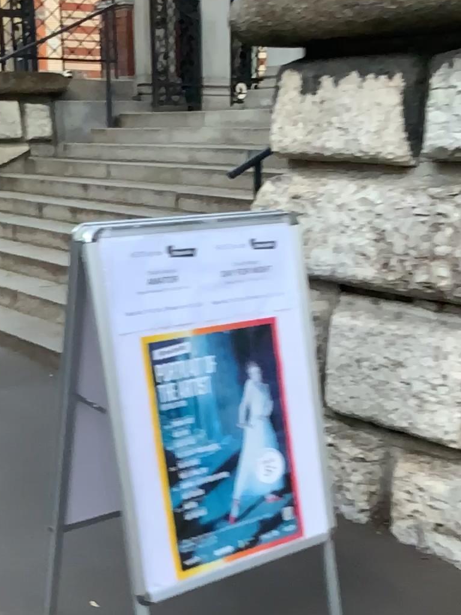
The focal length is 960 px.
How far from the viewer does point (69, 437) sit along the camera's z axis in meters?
2.42

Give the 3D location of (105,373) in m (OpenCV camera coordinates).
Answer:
(-0.28, 0.15, 2.16)

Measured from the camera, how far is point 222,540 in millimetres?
2343

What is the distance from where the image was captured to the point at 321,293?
3.49 meters

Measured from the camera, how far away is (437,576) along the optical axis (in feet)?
9.73

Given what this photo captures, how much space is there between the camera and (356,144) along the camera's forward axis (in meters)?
3.30

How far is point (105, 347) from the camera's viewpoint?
216 centimetres

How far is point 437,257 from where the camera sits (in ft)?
9.99

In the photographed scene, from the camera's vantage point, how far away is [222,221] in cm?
242

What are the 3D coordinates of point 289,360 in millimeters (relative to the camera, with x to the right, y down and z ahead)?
(150, 134, 2423)

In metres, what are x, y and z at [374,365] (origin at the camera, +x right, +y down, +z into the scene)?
(0.50, 0.20, 3.28)

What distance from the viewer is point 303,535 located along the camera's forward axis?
247cm
